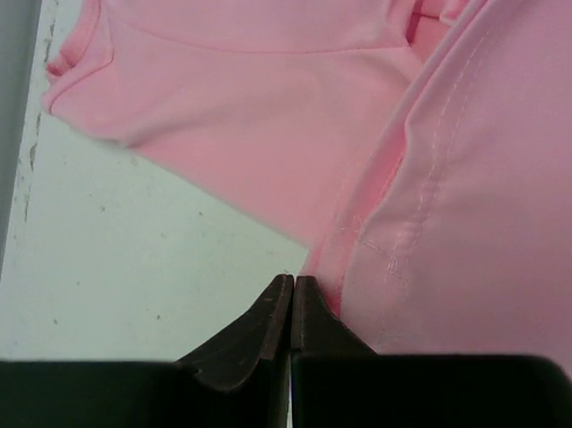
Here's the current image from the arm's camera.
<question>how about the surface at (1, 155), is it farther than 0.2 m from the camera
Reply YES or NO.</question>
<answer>YES.</answer>
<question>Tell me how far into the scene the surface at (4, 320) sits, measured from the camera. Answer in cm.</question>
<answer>Approximately 37.2 cm.</answer>
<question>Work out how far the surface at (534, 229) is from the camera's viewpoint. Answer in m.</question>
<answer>Approximately 0.157 m.</answer>
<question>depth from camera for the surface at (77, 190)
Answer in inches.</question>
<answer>Approximately 12.2 in.</answer>
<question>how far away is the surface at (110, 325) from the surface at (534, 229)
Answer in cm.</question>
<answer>Approximately 26.2 cm.</answer>
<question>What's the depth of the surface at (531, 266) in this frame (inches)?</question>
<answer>Approximately 6.2 in.</answer>
